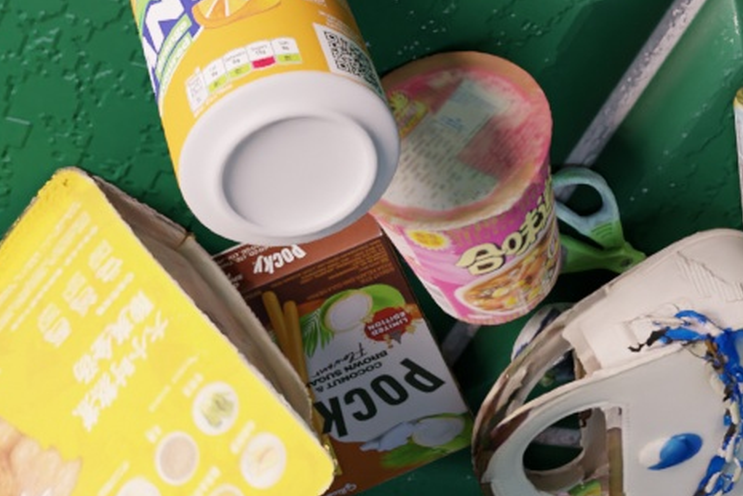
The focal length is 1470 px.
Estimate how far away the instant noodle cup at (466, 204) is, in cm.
69.2
